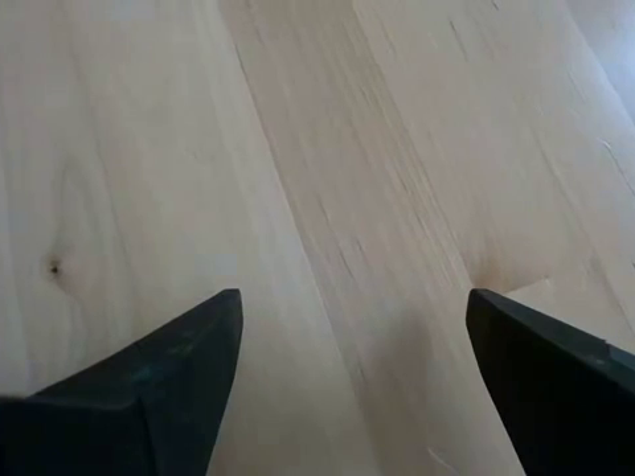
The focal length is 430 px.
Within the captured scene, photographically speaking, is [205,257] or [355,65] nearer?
[205,257]

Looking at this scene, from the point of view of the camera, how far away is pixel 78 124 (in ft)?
0.412

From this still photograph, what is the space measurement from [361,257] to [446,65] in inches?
3.24

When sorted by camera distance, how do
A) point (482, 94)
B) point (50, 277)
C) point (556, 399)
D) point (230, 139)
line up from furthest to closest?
point (482, 94) > point (230, 139) > point (50, 277) > point (556, 399)

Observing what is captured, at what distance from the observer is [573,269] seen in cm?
14.1

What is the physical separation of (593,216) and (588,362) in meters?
0.100

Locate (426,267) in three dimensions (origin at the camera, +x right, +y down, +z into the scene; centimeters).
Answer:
(3.3, 0.9, 13.1)

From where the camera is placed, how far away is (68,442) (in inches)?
1.65

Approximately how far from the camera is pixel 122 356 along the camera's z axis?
0.225ft

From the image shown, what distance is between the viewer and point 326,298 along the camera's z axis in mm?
123

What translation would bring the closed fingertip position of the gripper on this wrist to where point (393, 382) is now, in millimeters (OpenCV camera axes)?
(9, 21, 10)

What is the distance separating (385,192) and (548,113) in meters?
0.076

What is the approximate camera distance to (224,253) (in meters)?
0.122

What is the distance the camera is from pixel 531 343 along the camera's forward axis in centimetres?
8.3

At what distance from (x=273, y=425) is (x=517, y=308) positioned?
66 millimetres

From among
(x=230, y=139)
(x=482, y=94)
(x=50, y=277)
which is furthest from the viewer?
(x=482, y=94)

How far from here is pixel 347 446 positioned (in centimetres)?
11.2

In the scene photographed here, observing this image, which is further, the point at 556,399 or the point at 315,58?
the point at 315,58

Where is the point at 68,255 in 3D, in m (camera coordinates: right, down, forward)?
(-0.066, 0.005, 0.114)

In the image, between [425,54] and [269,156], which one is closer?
[269,156]

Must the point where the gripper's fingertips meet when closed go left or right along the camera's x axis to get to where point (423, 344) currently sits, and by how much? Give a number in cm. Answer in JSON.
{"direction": "right", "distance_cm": 1.9}

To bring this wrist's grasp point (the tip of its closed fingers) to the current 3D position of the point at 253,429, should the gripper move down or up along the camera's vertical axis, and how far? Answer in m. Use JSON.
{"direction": "down", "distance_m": 0.030}

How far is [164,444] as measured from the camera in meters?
0.063

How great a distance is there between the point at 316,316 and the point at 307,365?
0.013 meters

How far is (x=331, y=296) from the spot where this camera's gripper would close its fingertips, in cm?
1.7

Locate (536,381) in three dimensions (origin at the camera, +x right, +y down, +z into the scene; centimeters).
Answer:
(4.2, 2.8, 8.2)

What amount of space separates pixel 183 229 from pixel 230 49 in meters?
0.064
